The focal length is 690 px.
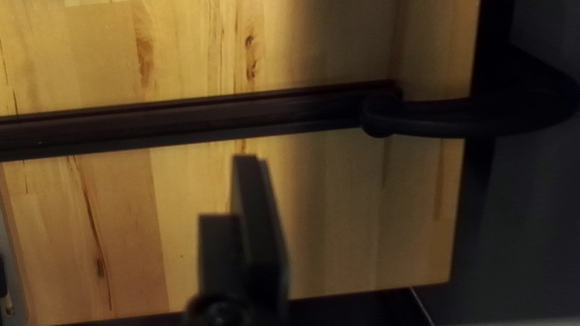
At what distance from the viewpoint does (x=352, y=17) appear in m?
0.390

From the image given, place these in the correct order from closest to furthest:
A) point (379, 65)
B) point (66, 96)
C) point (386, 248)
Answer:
point (66, 96), point (379, 65), point (386, 248)

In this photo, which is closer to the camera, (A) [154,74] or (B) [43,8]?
(B) [43,8]

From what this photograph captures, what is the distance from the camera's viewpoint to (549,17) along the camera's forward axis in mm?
478

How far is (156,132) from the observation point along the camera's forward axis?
382 mm

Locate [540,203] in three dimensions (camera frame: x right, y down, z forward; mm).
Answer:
(168, 28, 500)

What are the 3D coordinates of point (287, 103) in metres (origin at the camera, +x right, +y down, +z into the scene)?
(-0.003, -0.033, 0.391)

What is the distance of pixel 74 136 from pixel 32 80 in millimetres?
39

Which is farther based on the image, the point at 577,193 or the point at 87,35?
the point at 577,193

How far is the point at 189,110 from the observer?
387 millimetres

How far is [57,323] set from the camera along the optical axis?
43.8cm

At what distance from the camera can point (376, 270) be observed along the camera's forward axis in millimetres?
473

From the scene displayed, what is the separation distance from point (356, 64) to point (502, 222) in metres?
0.204

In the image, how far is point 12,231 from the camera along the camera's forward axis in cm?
40.1

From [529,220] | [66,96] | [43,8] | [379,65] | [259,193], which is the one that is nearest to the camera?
[259,193]

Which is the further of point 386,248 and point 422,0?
point 386,248

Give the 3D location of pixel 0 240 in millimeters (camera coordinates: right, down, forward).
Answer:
(-177, 47, 400)

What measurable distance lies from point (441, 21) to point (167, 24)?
15.2 centimetres

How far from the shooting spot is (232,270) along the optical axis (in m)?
0.119

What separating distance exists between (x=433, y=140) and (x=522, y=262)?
0.145 metres

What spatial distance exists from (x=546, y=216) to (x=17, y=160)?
35.1 centimetres

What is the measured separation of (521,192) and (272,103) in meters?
0.218

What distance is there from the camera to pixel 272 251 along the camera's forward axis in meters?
0.112
